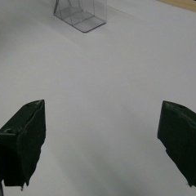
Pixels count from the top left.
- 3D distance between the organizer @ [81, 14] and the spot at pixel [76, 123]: 9.7 in
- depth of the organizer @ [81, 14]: 14.0 in
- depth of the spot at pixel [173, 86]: 9.4 in
